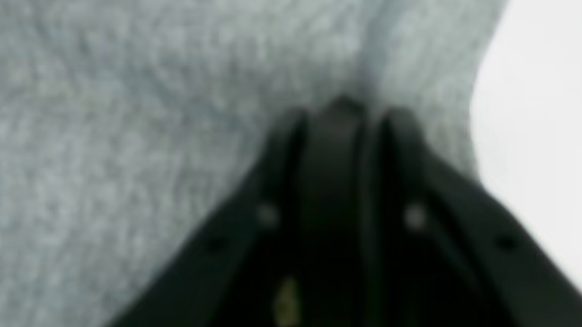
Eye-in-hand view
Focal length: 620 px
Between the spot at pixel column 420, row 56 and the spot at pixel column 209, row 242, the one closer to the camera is the spot at pixel column 209, row 242.
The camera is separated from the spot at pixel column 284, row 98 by 13 centimeters.
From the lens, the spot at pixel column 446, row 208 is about 9 centimeters away.
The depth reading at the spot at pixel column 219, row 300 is 7 centimeters.
